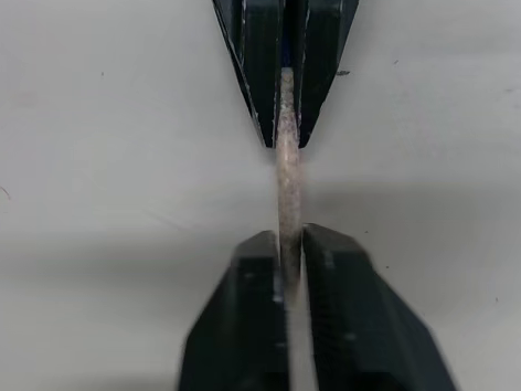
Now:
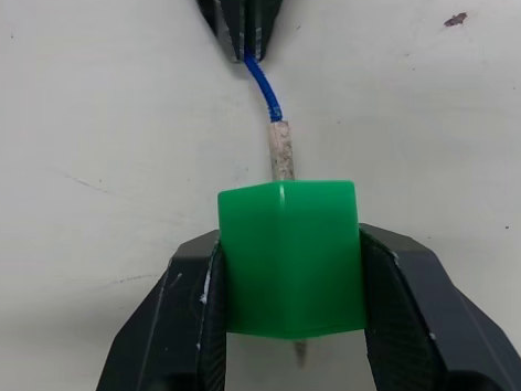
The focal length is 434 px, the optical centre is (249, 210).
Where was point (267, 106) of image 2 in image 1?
moved
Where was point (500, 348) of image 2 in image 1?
on the gripper
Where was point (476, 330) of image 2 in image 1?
on the gripper
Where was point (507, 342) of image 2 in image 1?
on the gripper
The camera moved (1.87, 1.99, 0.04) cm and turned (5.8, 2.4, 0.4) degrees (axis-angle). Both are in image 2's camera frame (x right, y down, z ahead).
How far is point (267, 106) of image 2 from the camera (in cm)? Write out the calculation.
Match in image 1: it moved, so can't triangulate
Depth: about 11.4 cm
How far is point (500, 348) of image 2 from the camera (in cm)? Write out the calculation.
Match in image 1: it moves with the camera, so can't triangulate
Depth: about 6.2 cm
